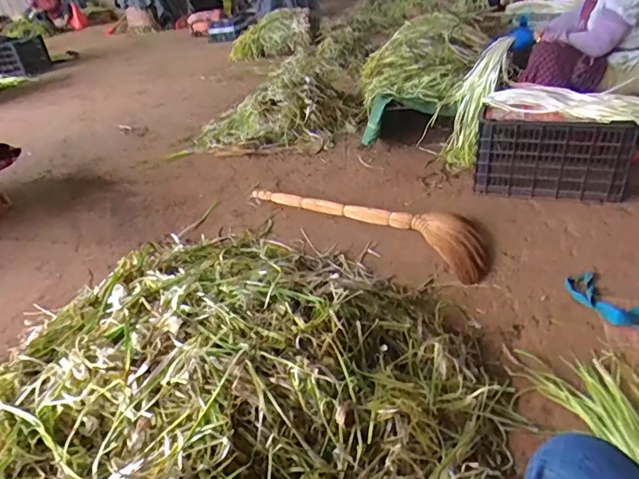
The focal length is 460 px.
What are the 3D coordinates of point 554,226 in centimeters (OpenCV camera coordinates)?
(73.8, -4.0, 146.3)

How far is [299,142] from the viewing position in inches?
84.23

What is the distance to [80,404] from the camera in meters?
0.886

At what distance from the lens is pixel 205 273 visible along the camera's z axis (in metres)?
1.119

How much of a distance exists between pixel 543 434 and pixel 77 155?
7.406ft

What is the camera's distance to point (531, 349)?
1042mm

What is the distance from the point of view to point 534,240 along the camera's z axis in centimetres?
139.3

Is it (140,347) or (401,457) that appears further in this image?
(140,347)

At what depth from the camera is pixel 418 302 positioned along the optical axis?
3.881 ft

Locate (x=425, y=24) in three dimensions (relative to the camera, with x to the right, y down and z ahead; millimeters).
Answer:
(456, -925, 1995)

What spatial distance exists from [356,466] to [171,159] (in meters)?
1.680

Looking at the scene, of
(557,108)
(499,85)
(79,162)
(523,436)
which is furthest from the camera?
(79,162)

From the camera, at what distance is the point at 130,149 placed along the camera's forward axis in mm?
2263

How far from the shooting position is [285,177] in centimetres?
185.0

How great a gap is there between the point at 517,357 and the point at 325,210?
80.1cm

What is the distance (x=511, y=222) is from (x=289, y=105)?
117.1 centimetres

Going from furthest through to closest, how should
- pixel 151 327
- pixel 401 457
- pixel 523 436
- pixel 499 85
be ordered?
pixel 499 85, pixel 151 327, pixel 523 436, pixel 401 457

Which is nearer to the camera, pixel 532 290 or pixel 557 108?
pixel 532 290

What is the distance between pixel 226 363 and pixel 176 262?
472 millimetres

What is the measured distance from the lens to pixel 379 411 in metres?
0.814

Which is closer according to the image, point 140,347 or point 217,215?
point 140,347

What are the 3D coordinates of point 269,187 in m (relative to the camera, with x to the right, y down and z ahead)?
(-0.197, -0.204, 1.817)

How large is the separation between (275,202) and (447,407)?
1014 mm
